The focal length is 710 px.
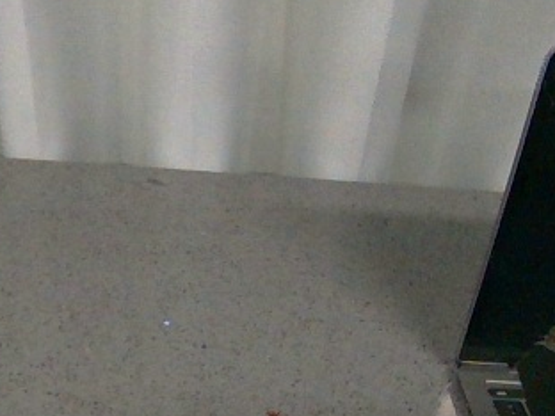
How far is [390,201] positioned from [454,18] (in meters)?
0.165

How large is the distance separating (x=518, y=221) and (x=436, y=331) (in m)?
0.119

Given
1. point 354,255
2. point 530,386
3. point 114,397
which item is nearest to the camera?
point 530,386

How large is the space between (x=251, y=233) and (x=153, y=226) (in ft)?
0.260

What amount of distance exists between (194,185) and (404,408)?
0.288 metres

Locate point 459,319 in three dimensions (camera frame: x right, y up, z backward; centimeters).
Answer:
(12.3, -7.7, -51.2)

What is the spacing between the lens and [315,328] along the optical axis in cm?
48.4

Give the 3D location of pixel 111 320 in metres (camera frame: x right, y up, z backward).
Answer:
(-0.111, -0.075, -0.465)

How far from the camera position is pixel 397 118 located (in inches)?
25.64

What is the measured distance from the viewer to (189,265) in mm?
529

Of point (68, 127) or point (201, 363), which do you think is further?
point (68, 127)

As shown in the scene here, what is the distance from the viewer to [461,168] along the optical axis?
2.307 feet

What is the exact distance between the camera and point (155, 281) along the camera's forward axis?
507mm

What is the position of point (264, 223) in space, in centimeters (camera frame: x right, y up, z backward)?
(-1.2, -1.2, -59.2)

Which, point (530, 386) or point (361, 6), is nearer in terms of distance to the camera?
point (530, 386)

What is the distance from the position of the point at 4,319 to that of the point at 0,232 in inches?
4.26

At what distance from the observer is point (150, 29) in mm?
591

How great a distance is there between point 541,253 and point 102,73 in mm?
389

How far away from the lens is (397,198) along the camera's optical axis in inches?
25.70

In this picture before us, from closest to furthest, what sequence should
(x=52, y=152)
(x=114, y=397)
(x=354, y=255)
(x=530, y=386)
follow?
(x=530, y=386), (x=114, y=397), (x=354, y=255), (x=52, y=152)

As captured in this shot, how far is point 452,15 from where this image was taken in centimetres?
62.8

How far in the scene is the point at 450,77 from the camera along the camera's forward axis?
66.5cm
